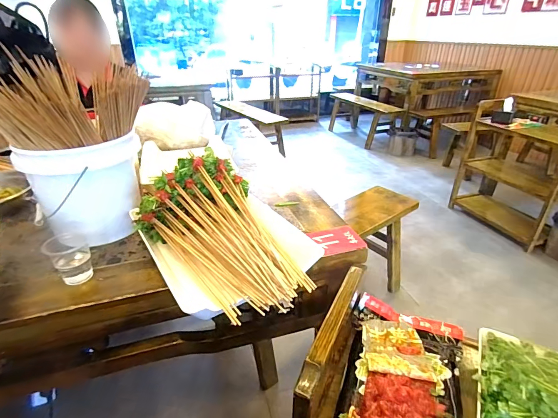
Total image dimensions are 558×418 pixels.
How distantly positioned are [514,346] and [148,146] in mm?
1006

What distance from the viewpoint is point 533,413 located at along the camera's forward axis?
41.1cm

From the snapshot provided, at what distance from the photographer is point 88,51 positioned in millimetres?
1408

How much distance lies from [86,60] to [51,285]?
1243mm

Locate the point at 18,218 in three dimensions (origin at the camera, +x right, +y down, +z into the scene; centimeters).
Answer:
(-60.6, 2.2, 75.6)

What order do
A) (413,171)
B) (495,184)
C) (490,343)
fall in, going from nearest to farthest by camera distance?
(490,343), (495,184), (413,171)

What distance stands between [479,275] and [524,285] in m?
0.168

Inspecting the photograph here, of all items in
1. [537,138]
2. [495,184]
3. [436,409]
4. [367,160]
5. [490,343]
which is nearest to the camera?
[436,409]

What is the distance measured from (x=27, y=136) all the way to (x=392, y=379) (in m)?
0.676

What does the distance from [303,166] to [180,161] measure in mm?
2161

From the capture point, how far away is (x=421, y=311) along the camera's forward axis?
140.5 centimetres

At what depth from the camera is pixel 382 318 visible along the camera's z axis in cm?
59.5

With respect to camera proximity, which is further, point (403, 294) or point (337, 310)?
point (403, 294)

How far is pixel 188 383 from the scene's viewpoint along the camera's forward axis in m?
1.192

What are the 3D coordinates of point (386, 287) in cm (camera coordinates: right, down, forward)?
(48.9, 35.8, 148.3)

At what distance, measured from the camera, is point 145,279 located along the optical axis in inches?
21.74

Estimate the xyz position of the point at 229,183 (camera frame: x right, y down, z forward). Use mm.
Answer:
(-100, -51, 651)

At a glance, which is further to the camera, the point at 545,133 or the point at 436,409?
the point at 545,133

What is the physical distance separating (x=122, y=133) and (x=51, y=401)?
43.67 inches

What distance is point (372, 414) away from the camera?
1.489ft

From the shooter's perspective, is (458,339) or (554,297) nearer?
(458,339)

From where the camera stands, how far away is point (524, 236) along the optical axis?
1.611 m

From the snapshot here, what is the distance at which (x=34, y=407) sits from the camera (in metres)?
1.112
